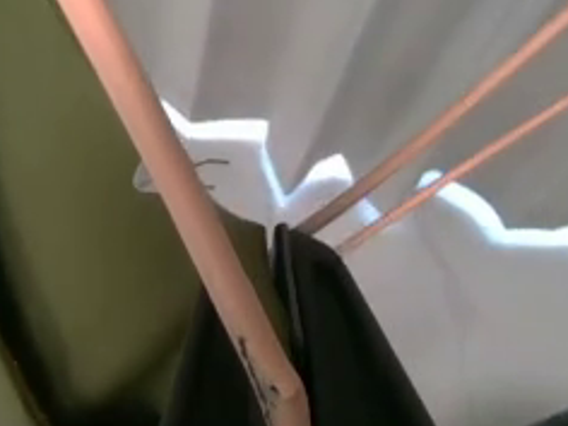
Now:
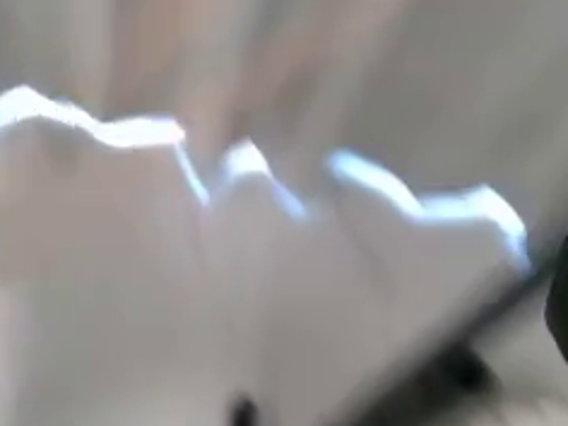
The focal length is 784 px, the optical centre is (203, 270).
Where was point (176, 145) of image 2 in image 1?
[260, 143]
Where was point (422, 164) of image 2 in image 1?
[517, 195]
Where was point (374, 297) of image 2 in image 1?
[448, 321]
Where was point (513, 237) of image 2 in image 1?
out of view
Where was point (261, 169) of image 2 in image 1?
[343, 177]
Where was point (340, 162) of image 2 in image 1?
[429, 180]
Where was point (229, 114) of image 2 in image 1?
[321, 122]
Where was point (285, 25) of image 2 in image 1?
[394, 33]
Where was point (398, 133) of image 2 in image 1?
[494, 155]
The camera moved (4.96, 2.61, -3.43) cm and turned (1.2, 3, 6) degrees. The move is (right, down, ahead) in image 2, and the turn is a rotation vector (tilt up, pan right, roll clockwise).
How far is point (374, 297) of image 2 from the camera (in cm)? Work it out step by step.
Match in image 1: (448, 321)
Lens distortion: small
With the camera's turn undone = (448, 321) rotated by (-1.2, -3, -6) degrees = (409, 313)
Disparity in x = 409 - 374 = 35 px
Pixels from centre = 409 - 203 = 206 px
Depth = (focal length * move right - pixels from centre * move ahead) / disparity = (784 * 4.96 - 206 * (-3.43)) / 35 = (3888.64 - (-706.58)) / 35 = 4595.22 / 35 = 131.3 cm
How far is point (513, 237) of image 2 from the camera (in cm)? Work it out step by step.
Match in image 1: out of view, so can't triangulate
Depth by eye ≈ 138.9 cm
